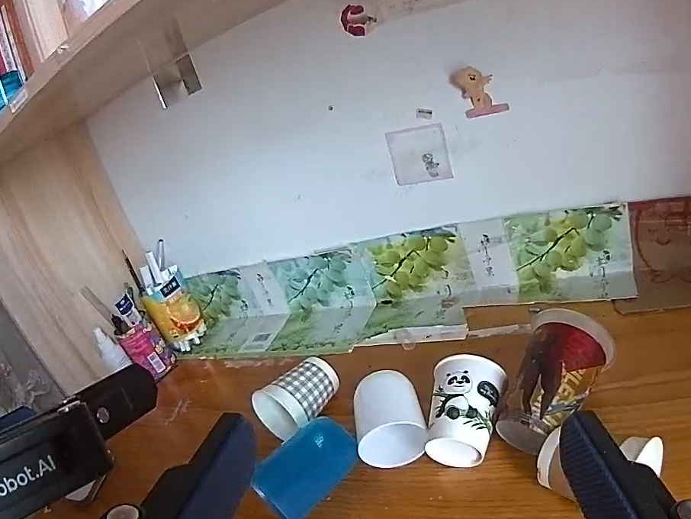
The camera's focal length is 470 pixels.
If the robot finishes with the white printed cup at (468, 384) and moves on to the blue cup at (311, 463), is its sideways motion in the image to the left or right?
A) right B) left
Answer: B
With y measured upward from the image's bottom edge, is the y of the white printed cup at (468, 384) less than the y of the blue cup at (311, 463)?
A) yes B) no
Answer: B
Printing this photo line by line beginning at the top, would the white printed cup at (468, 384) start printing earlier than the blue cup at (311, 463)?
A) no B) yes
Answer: B
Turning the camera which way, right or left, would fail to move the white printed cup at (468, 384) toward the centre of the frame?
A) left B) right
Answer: A
